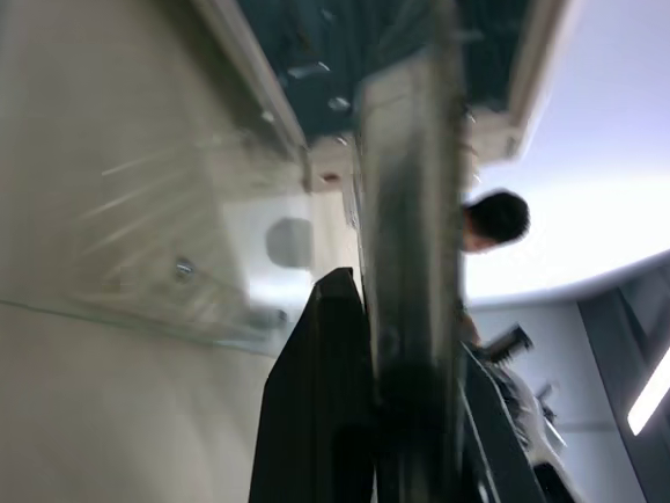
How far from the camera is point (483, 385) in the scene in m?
0.07

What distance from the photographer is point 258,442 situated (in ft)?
0.20

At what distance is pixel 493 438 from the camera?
0.06 metres

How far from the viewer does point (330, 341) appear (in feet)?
0.23

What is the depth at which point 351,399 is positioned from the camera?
62 mm

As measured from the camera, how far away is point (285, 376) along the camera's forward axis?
6.7 cm

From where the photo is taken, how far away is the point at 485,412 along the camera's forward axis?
66mm
